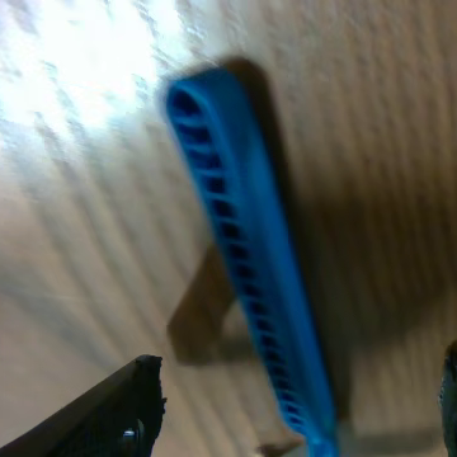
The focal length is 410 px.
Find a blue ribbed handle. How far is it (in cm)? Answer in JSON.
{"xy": [210, 113], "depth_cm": 5.9}
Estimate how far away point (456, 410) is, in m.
0.086
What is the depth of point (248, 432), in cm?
11.6
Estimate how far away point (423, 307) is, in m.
0.089
